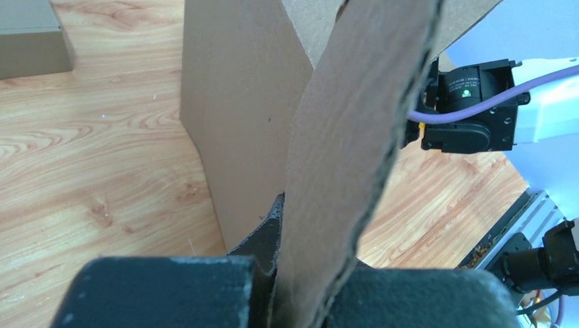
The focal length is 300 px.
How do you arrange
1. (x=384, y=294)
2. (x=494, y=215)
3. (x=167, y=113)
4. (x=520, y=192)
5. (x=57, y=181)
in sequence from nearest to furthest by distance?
(x=384, y=294) → (x=57, y=181) → (x=167, y=113) → (x=494, y=215) → (x=520, y=192)

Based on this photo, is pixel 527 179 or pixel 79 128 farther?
pixel 527 179

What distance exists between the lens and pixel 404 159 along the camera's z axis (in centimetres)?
52.8

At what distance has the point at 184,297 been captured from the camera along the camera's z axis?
0.031 m

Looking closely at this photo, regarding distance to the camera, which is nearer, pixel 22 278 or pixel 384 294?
pixel 384 294

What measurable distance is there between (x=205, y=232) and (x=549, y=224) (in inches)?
28.69

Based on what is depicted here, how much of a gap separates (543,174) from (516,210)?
16.1 centimetres

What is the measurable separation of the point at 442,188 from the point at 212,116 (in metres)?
0.452

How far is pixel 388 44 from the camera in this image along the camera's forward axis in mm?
42

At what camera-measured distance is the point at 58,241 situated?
274 millimetres

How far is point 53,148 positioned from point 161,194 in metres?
0.116

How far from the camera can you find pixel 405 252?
1.425 ft

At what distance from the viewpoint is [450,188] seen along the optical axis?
54.4 centimetres

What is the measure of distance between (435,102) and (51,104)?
0.400 metres

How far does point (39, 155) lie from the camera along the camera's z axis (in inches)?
11.77

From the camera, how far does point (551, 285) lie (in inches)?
17.25

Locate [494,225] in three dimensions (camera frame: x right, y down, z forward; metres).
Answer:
(0.389, 0.118, 0.550)

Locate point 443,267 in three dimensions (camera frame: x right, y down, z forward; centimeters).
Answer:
(24.6, 16.5, 46.4)

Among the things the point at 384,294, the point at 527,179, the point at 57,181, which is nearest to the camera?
the point at 384,294

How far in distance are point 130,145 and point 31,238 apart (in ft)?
0.411

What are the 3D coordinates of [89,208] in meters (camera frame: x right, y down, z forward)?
(-0.199, 0.044, 0.296)

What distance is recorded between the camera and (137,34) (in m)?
0.412

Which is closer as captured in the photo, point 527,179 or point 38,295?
point 38,295
